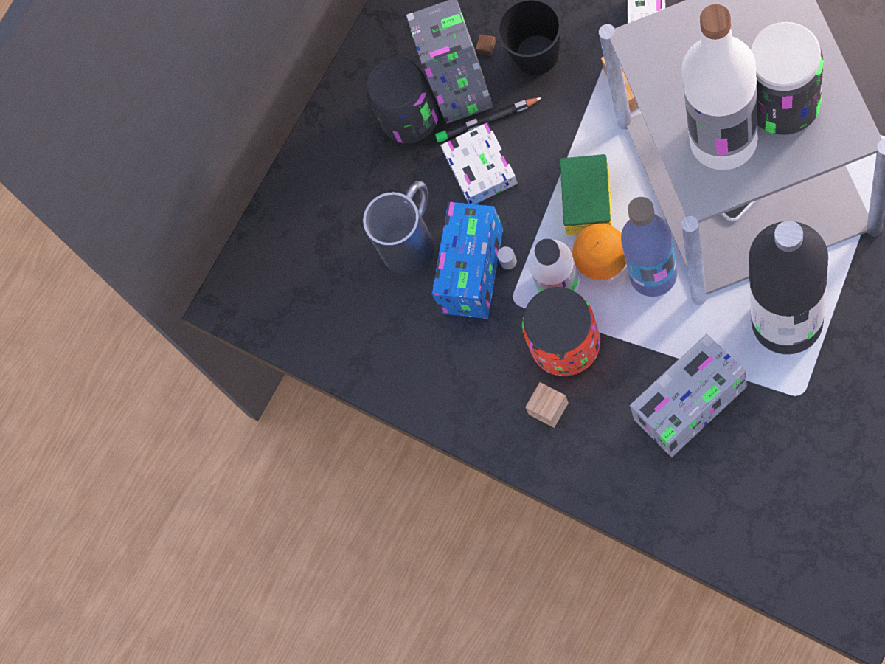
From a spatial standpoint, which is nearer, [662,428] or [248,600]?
[662,428]

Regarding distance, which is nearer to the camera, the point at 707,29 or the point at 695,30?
the point at 707,29

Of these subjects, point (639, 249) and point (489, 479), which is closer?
point (639, 249)

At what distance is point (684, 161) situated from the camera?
2.108 m

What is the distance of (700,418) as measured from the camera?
223.8 centimetres

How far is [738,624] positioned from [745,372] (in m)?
0.722

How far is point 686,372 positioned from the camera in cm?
223.3

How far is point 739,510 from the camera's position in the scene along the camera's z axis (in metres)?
2.248

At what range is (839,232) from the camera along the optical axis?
231.9 cm

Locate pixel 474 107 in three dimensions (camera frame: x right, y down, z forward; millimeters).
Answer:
(42, -293, 2442)

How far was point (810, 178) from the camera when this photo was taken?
2.082 metres

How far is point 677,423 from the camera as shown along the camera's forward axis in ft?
7.273

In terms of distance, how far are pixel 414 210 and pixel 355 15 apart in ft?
1.553

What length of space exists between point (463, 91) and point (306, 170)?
0.244 metres

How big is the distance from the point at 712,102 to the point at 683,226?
200mm

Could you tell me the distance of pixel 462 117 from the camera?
8.070ft

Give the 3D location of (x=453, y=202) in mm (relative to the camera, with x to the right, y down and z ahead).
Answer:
(13, -162, 2341)

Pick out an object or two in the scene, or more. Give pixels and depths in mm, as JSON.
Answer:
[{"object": "sponge", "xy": [585, 192], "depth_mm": 2359}, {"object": "jar", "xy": [787, 77], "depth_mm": 1977}]
